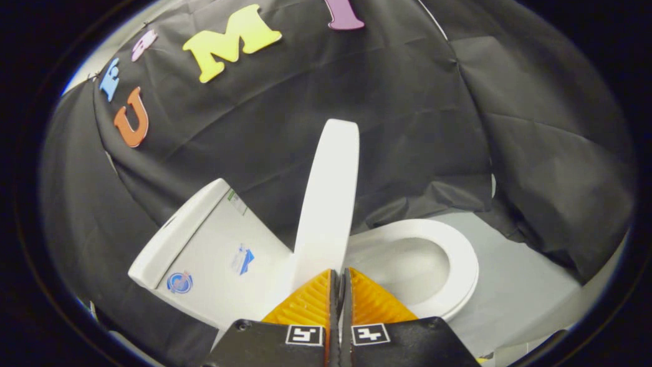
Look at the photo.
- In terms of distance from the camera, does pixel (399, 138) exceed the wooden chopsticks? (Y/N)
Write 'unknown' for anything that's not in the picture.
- unknown
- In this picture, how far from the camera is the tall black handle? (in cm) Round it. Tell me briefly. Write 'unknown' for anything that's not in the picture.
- unknown
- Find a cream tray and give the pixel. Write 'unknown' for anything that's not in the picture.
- unknown
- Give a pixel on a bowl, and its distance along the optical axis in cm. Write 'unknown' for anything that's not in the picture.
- (400, 269), 48 cm
